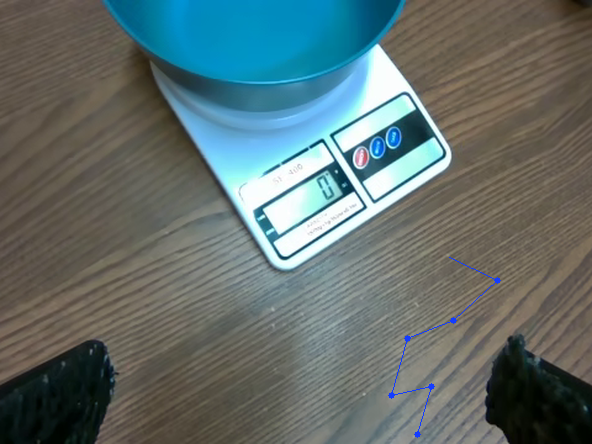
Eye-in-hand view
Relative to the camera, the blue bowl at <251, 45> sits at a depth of 264 mm.
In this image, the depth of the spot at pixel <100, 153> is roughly 280 mm.
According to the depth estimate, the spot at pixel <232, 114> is 251 mm from the camera.
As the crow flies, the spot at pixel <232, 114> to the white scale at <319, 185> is 72 mm.
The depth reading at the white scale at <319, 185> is 266 mm.
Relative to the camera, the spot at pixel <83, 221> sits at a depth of 268 mm.
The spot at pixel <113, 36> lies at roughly 302 mm from the camera.
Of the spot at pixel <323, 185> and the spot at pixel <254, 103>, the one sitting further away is the spot at pixel <323, 185>.
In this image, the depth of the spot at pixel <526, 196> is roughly 295 mm.
